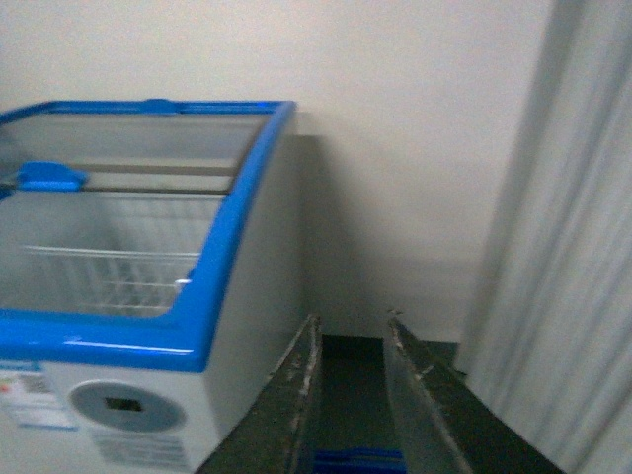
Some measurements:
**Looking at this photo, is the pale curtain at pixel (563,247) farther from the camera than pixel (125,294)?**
No.

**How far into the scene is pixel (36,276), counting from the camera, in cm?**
About 69.6 centimeters.

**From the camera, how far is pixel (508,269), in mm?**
About 748 millimeters.

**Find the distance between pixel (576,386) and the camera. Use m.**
About 0.553 meters.

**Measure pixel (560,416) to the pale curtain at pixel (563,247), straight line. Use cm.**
About 25.7 centimeters.

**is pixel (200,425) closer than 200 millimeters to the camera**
No.

